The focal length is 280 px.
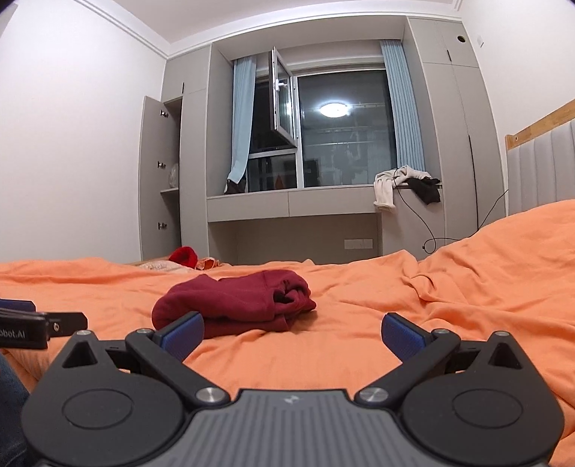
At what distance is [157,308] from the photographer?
0.35m

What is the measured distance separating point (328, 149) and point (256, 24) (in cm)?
152.4

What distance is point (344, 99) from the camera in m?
2.77

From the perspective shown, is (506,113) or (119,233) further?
(119,233)

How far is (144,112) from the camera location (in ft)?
6.94

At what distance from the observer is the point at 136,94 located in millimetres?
2006

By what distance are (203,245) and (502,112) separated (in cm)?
264.3

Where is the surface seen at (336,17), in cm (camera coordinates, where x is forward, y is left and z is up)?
(192.0, -42.2, 197.1)

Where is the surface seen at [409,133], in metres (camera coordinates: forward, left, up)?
(2.236, -1.098, 0.921)

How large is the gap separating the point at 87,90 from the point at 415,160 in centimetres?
279.8

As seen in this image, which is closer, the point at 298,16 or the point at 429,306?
the point at 429,306

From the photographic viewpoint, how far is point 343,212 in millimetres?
1974

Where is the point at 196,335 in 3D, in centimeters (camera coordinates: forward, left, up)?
(11.6, 4.2, -4.6)

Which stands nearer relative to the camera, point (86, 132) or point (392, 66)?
point (86, 132)

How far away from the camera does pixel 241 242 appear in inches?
106.53

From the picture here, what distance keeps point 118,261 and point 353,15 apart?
114.40 inches

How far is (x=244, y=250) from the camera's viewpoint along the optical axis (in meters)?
2.70

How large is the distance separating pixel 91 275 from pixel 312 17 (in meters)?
2.59

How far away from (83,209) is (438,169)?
261.2cm

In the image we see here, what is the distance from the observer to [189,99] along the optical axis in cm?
224.7

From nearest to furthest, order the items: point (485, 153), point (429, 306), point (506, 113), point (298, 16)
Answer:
point (429, 306) → point (506, 113) → point (485, 153) → point (298, 16)

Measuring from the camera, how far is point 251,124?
2702 mm

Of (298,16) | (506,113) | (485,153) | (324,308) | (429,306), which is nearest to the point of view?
(429,306)
